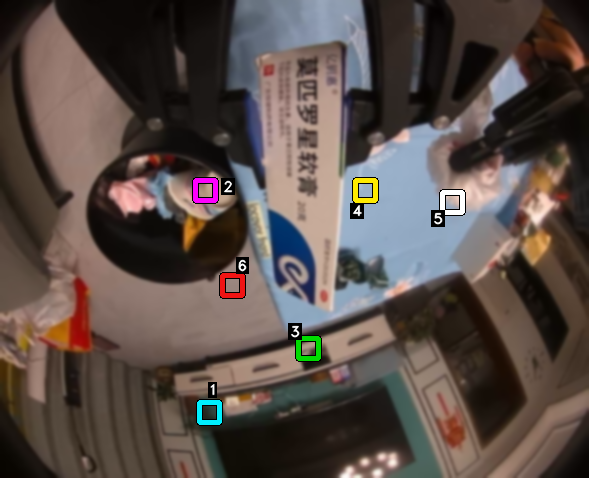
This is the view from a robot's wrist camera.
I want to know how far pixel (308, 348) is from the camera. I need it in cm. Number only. 178.7
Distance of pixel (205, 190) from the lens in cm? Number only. 24.2
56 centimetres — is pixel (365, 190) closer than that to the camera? Yep
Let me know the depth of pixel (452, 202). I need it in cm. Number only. 16.5
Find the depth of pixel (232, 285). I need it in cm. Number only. 109.6
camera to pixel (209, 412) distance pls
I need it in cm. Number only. 159.5
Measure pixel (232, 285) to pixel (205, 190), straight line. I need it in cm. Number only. 92.9
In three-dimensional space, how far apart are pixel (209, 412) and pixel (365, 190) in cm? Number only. 237.8
